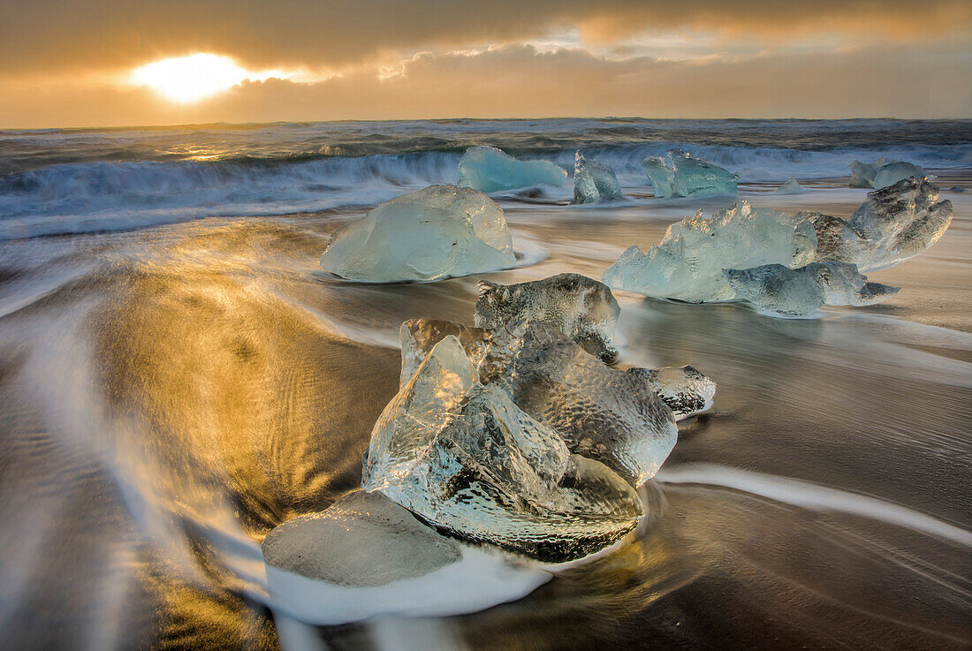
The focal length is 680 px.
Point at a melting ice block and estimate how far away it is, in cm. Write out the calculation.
Position in the image: (575, 389)
Edge pixels: (404, 326), (674, 430)
Size in pixels = sqrt((674 - 404)^2 + (430 - 326)^2) = 289 px
Physical size ≈ 65.0 cm
Depth = focal length * physical size / size in pixels = 680 * 65.0 / 289 = 152.9 cm
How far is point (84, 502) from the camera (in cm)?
144.4
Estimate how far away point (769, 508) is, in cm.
144.3
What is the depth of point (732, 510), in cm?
143.6
